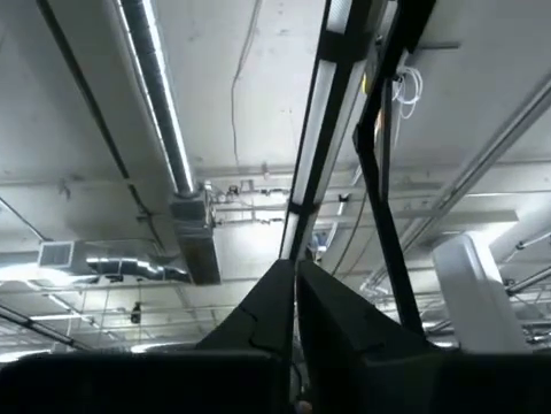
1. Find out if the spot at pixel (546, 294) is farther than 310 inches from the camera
nope
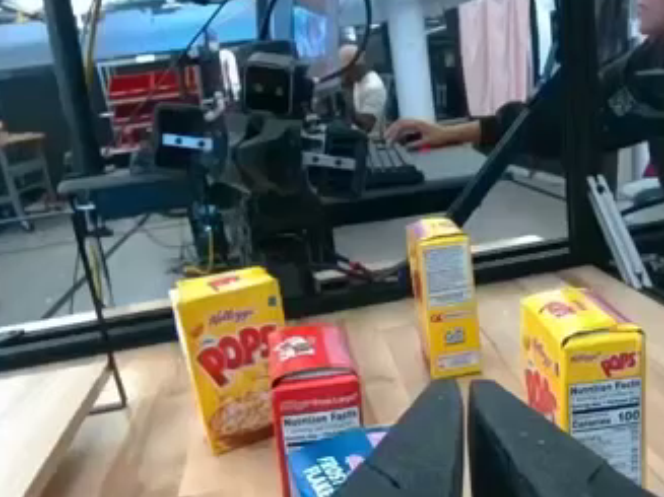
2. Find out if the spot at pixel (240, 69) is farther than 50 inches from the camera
nope
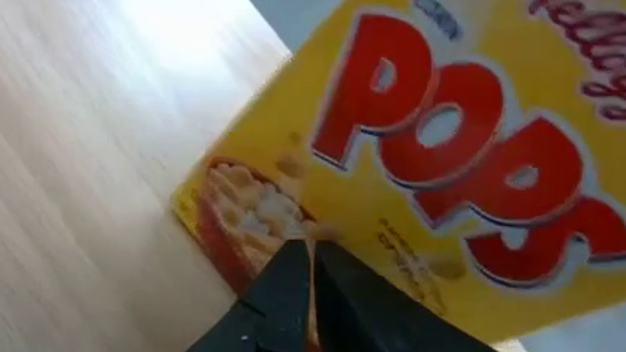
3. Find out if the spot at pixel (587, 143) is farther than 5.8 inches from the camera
nope
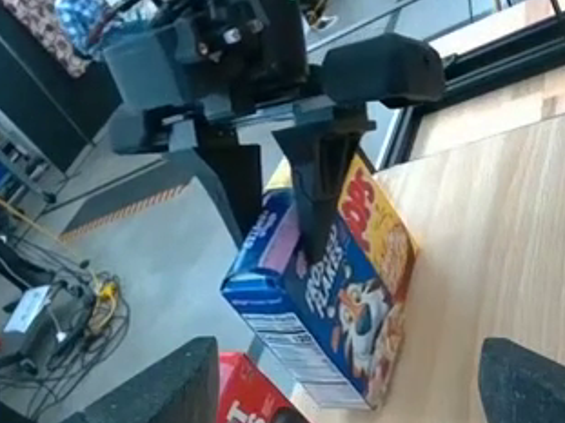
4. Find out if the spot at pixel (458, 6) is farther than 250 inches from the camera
nope
